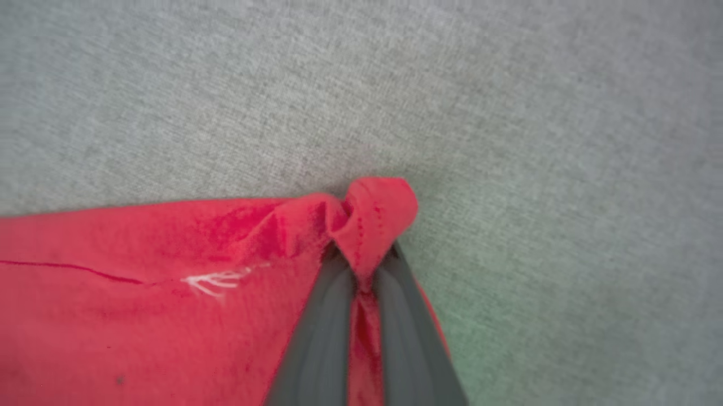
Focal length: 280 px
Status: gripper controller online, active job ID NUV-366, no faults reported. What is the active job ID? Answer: NUV-366
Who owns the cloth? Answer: Can't tell from the photo.
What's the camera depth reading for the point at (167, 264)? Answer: The point at (167, 264) lies at roughly 90 mm from the camera.
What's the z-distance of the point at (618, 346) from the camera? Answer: The distance between the camera and the point at (618, 346) comes out to 100 mm.
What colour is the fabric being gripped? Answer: The fabric is a bright pinkish red.
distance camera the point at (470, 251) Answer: The point at (470, 251) lies at roughly 94 mm from the camera.
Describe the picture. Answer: Two dark gripper fingers pinch the edge of a pinkish-red cloth with some loose pale threads, lying on a plain grey surface.
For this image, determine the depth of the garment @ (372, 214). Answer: By my estimate, the garment @ (372, 214) is 79 mm from the camera.
